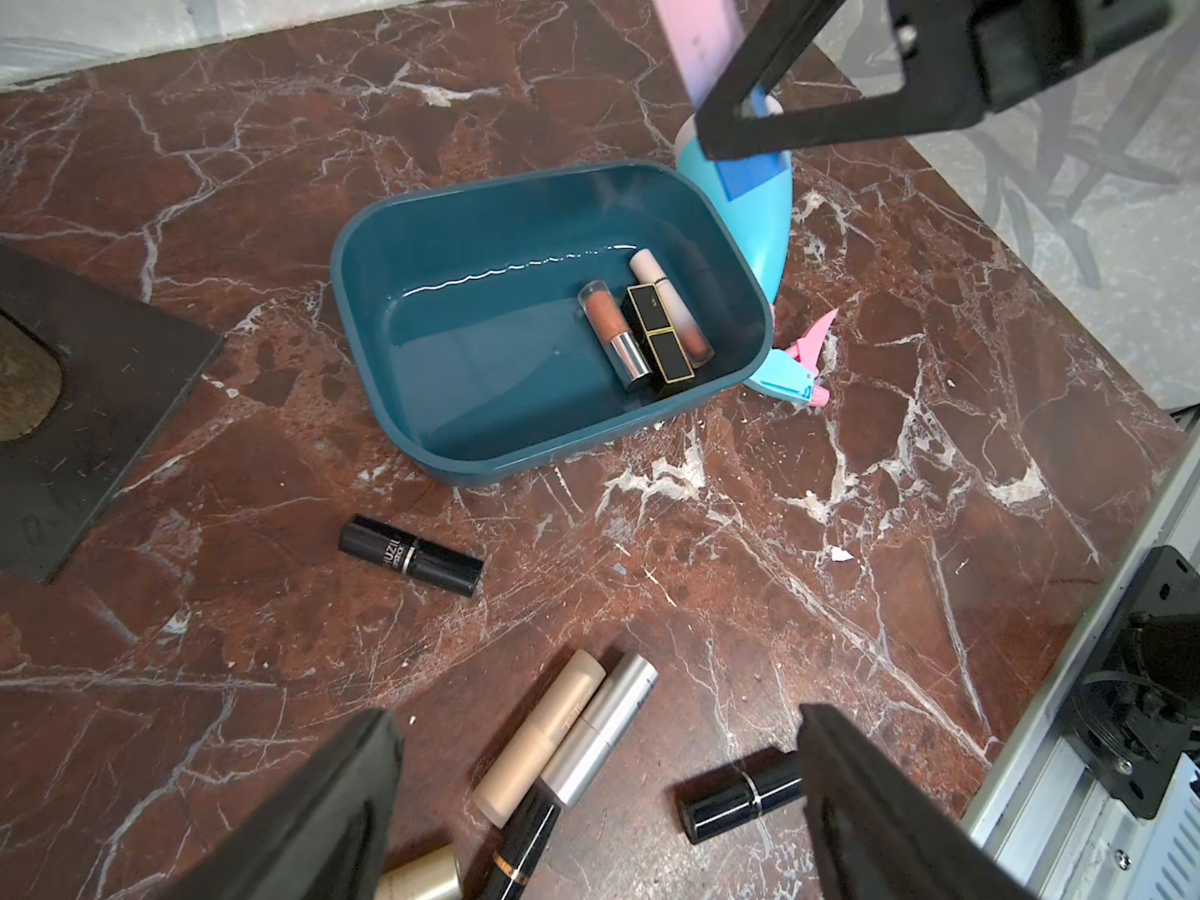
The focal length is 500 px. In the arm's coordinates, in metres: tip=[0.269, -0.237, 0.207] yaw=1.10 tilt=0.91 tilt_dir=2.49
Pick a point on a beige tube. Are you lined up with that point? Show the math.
Beige tube: pixel (511, 776)
Spot straight below the gripper: (511, 706)
Gap right in the picture ~ 0.000 m
Gap up in the picture ~ -0.028 m
Picture right, in the arm's axes = (cos(yaw), sin(yaw)) = (cos(1.10), sin(1.10)) = (0.454, 0.891)
Picture up, in the arm's axes = (-sin(yaw), cos(yaw)) = (-0.891, 0.454)
Move = gap right * picture right + gap up * picture up = 0.000 * (0.454, 0.891) + (-0.028) * (-0.891, 0.454) = (0.025, -0.013) m
Goal = tip + move = (0.269, -0.237) + (0.025, -0.013) = (0.294, -0.250) m
Distance to move = sqrt(0.025**2 + (-0.013)**2) = 0.028 m
Lined up (within 0.02 m)? 0.028 >= 0.02, so no
